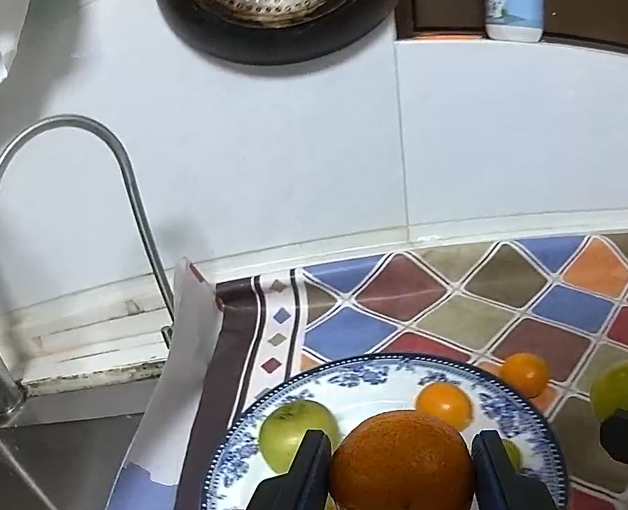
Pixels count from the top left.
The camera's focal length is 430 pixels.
<question>Guess how far the point at (127, 343) is from the lens. Tell me briefly.</question>
<answer>Relative to the camera, the point at (127, 343) sits at a depth of 44.6 cm.</answer>
<question>Judging from the image, how far is the point at (526, 322) from the point at (347, 324)? Tell me briefly.</question>
<answer>The straight-line distance between the point at (526, 322) and the point at (347, 324) is 16.5 cm.</answer>
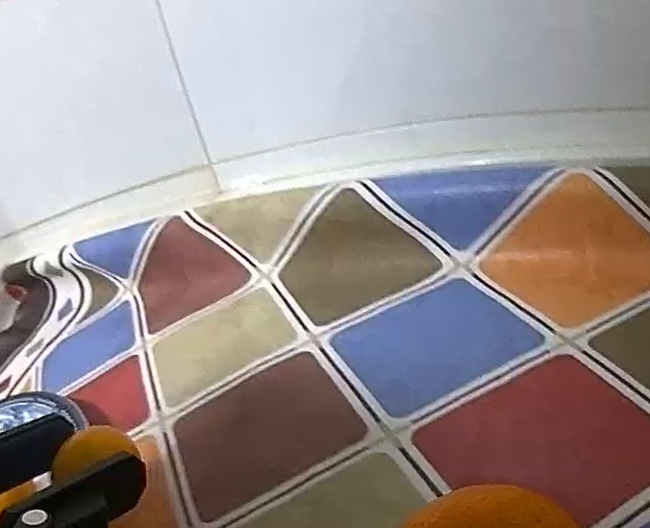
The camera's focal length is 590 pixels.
<question>Guess how far the point at (522, 6) is from the lens. Tell me briefly.</question>
<answer>Relative to the camera, the point at (522, 6) sits at a depth of 24.8 cm.</answer>
<question>Judging from the image, how far is the point at (522, 6) from the point at (93, 120)? Tell me briefly.</question>
<answer>The straight-line distance between the point at (522, 6) and the point at (93, 120) is 26.2 cm.</answer>
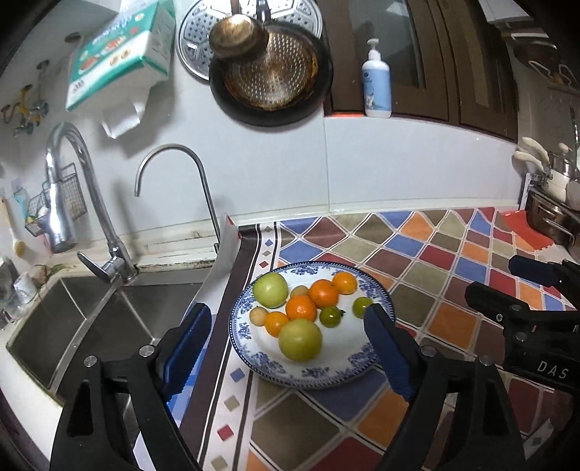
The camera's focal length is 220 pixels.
<question>Guess how far the point at (233, 77) is from the lens. Tell me briefly.</question>
<answer>Relative to the camera, the point at (233, 77) sits at a depth of 30.0 cm.</answer>
<question>Judging from the image, how far is the point at (410, 184) from the point at (360, 387)? Tell me briefly.</question>
<answer>The straight-line distance between the point at (410, 184) and the point at (360, 387) is 44.4 cm.</answer>
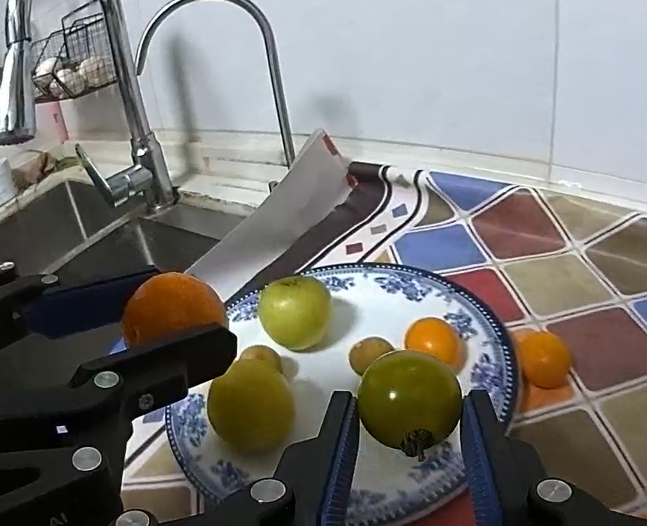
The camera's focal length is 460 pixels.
<question>Guess how far the point at (241, 107) is from the lens. Tell me briefly.</question>
<answer>Relative to the camera, the point at (241, 107) sits at a depth of 57.5 cm.</answer>
<question>Judging from the image, how far is the point at (209, 418) from the point at (355, 116)? Tell me briefly.</question>
<answer>The straight-line distance between the point at (209, 418) and the point at (355, 116) is 35.1 cm.</answer>
